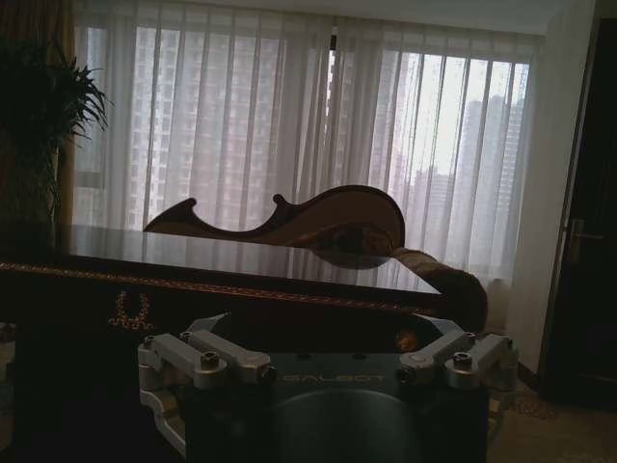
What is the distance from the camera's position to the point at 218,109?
2881mm

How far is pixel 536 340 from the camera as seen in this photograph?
2164mm

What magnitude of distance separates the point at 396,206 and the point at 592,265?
41.32 inches

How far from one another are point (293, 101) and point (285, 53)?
365 millimetres

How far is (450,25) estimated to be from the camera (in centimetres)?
260.8

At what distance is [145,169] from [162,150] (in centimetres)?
19.8

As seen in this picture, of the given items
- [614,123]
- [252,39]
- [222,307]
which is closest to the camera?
[222,307]

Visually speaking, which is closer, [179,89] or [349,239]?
[349,239]

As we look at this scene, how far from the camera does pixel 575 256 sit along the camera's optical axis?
193.6 cm

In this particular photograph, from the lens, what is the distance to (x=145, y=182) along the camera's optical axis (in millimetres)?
2926

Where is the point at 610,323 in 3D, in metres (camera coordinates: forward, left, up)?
(1.922, -1.583, -0.464)

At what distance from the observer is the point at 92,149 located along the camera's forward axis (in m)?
2.920

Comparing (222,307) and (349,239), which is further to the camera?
(349,239)

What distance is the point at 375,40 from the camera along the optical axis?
2.848 metres

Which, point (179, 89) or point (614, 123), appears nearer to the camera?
point (614, 123)

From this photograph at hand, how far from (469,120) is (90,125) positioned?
9.619 feet

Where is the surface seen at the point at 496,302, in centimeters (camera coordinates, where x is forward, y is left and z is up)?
(299.2, -154.5, -54.9)

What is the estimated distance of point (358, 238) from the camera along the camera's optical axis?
207.5 cm

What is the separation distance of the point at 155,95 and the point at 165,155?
1.503 ft

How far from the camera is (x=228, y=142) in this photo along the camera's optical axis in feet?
9.514

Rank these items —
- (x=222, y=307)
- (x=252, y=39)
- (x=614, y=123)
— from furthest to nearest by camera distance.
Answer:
1. (x=252, y=39)
2. (x=614, y=123)
3. (x=222, y=307)

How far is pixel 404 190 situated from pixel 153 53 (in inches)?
86.07

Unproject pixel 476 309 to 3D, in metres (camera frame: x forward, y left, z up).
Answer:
(1.496, -0.691, -0.301)
